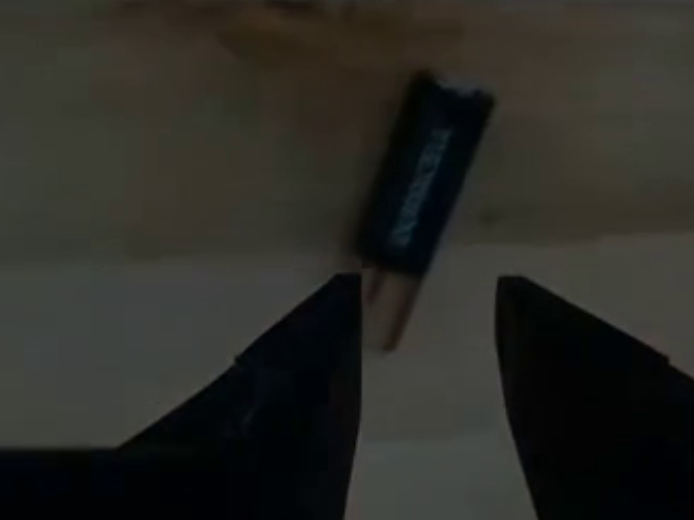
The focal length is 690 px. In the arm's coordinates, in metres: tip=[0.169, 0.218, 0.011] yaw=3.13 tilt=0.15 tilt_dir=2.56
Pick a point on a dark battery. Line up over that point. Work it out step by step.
Dark battery: at (424, 197)
Spot straight below the gripper: (418, 249)
Error right in the picture: about 0.001 m
Error up in the picture: about 0.010 m
Picture right, in the arm's axes = (cos(yaw), sin(yaw)) = (cos(3.13), sin(3.13)) = (-1.000, 0.012)
Picture up, in the arm's axes = (-sin(yaw), cos(yaw)) = (-0.012, -1.000)
Move = error right * picture right + error up * picture up = 0.001 * (-1.000, 0.012) + 0.010 * (-0.012, -1.000) = (-0.001, -0.010) m
New position = tip + move = (0.169, 0.218) + (-0.001, -0.010) = (0.168, 0.208) m
Length of the move = sqrt((-0.001)^2 + (-0.010)^2) = 0.010 m
Lined up before moving (within 0.02 m)? 0.010 < 0.02, so yes
